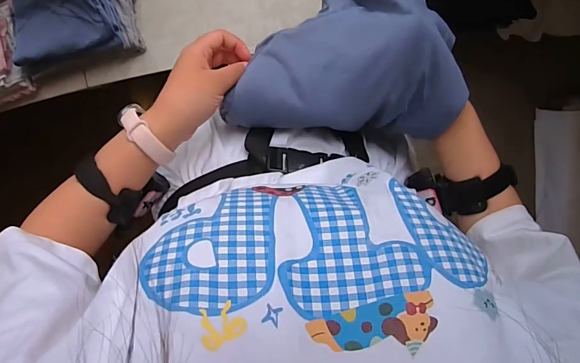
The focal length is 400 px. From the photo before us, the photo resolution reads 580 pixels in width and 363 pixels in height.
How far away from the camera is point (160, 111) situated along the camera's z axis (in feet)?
1.045

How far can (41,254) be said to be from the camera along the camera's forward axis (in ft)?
0.809

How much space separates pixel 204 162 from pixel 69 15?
49.8 centimetres

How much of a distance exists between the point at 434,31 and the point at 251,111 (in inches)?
7.03

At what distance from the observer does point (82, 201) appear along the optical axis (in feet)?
0.998

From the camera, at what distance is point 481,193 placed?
1.185ft

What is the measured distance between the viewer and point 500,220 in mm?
344

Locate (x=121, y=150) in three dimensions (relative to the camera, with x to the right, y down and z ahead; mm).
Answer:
(-140, -25, 308)

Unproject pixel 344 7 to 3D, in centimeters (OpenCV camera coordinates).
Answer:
(5.8, -17.4, 37.1)

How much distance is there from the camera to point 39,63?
66.1 cm

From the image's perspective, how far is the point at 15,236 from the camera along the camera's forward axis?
0.247 meters

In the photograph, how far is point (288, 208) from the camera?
243mm

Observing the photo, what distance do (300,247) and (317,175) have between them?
120 mm

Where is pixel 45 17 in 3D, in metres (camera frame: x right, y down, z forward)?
(-0.472, -0.320, 0.618)

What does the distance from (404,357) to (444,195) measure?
24.9 cm

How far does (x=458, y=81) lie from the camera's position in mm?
326

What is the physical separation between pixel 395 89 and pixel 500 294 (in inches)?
7.41
